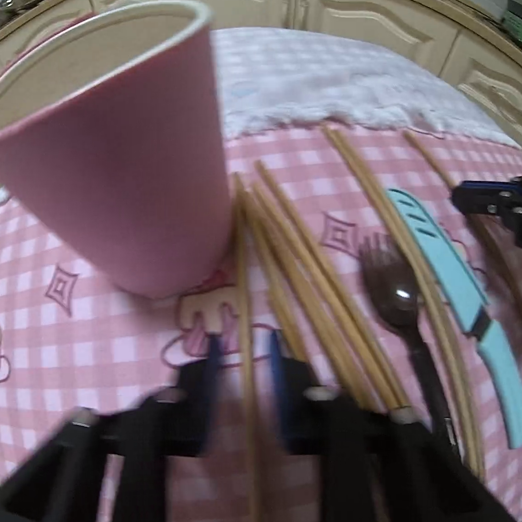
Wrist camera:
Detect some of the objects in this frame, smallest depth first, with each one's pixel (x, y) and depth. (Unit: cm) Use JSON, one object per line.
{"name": "wooden chopstick", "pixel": [446, 336], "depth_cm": 12.1}
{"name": "wooden chopstick", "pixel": [354, 325], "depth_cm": 12.6}
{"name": "wooden chopstick", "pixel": [280, 304], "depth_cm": 13.3}
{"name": "wooden chopstick", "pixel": [276, 234], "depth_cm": 14.6}

